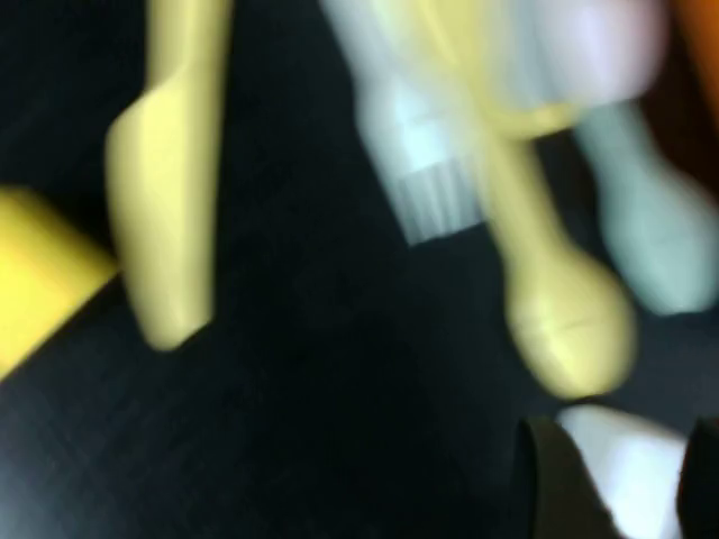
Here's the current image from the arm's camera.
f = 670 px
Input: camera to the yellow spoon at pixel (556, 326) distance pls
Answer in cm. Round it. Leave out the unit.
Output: 24
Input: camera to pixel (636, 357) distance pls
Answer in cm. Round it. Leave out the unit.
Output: 25
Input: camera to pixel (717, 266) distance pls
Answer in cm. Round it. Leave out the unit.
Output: 25
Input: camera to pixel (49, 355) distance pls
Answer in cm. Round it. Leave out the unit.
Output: 21
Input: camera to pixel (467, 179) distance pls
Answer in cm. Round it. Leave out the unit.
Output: 22
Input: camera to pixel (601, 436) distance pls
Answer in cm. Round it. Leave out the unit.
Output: 24
